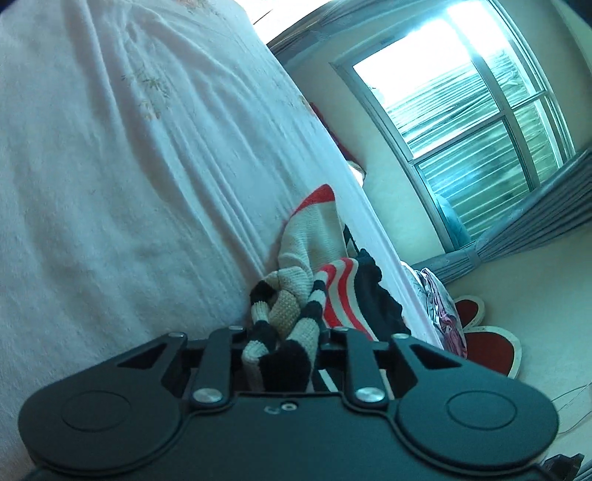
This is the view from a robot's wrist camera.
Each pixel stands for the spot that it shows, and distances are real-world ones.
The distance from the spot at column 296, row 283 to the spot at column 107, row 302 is 90 mm.
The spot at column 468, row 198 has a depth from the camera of 1771 mm.
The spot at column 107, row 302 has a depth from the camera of 83 mm.
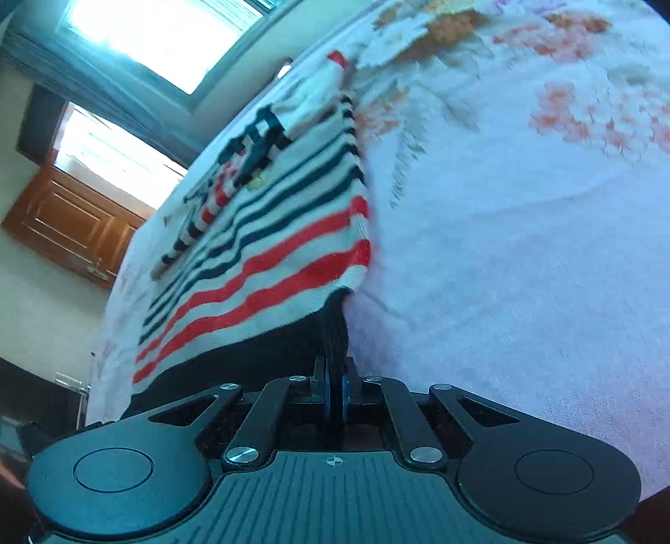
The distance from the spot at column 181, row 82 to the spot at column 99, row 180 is 1289 mm.
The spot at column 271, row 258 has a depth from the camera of 251 mm.
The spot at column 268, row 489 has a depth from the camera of 46 mm.
